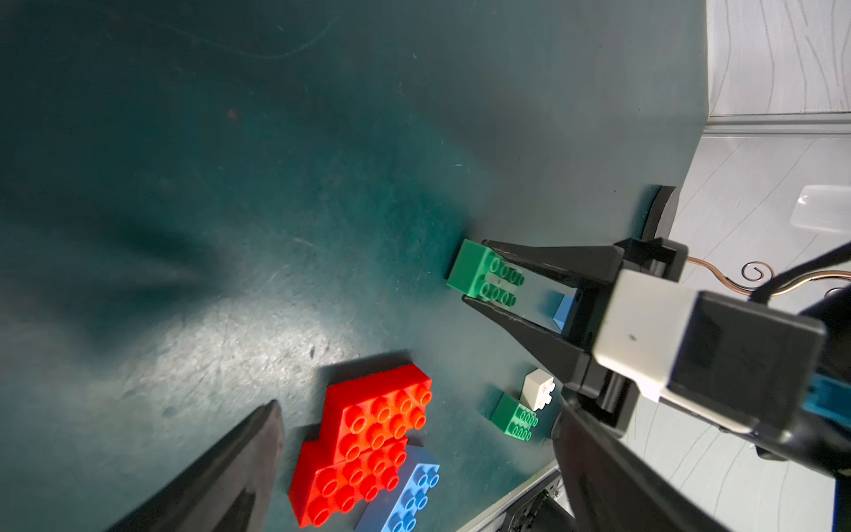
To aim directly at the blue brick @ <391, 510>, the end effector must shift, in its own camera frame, down.
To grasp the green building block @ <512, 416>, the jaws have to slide right.
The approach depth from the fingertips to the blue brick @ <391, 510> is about four centimetres.
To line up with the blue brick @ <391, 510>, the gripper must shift left.
